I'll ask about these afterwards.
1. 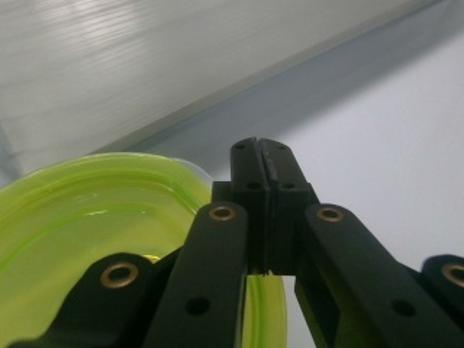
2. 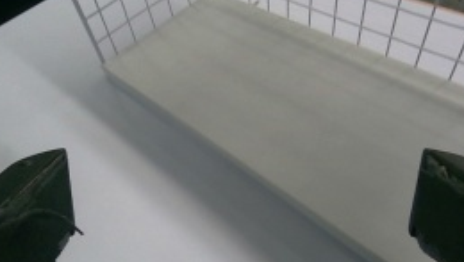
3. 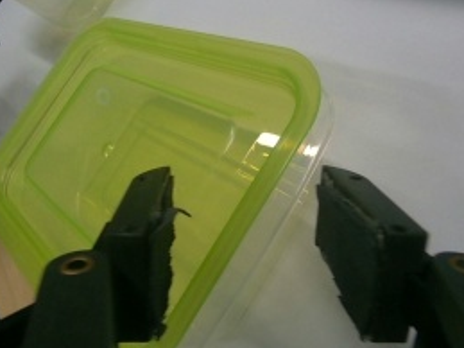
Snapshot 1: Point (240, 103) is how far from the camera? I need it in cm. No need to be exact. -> 20
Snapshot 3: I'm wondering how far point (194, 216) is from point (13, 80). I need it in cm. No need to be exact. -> 26
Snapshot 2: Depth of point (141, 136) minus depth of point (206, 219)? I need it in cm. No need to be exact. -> 6
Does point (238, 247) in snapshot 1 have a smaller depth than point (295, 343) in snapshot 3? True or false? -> True
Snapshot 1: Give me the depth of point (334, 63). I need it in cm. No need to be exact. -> 23
